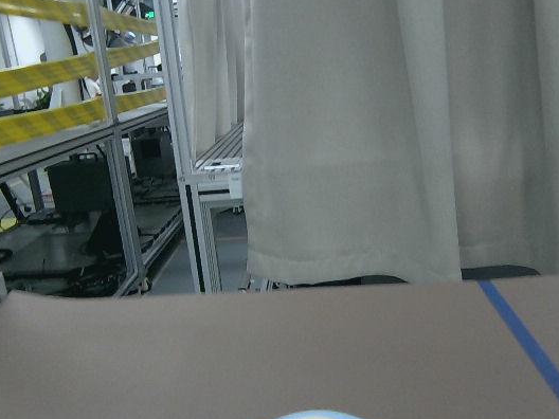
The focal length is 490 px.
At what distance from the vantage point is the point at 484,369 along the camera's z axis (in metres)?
0.273

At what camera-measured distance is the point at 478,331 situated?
0.307 m

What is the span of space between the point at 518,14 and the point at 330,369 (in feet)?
2.542

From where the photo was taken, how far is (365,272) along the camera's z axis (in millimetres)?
997

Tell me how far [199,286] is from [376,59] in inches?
22.63

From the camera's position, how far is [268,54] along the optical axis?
0.876 metres

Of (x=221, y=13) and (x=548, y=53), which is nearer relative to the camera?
(x=548, y=53)

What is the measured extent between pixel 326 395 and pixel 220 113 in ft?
3.980

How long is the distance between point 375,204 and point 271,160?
22.0cm

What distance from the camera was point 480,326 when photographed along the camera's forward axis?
313mm

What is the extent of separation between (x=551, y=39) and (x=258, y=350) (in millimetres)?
726

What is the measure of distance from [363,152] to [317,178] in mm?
100

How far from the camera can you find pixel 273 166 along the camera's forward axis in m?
0.924

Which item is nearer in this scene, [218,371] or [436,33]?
[218,371]

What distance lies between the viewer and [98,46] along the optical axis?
78.75 inches

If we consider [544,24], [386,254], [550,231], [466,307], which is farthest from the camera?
[386,254]

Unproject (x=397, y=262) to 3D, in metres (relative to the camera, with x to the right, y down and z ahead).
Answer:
(0.233, 0.105, 0.974)

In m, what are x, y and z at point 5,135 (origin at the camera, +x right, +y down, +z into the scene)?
(-0.804, -0.216, 1.437)

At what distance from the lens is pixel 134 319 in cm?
36.5

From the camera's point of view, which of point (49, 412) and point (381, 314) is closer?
point (49, 412)

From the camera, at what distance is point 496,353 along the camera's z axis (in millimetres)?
285

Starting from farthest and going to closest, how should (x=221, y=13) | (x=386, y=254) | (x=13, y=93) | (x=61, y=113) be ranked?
(x=61, y=113)
(x=13, y=93)
(x=221, y=13)
(x=386, y=254)

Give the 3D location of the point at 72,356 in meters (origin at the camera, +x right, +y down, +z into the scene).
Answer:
(-0.136, 0.096, 0.327)
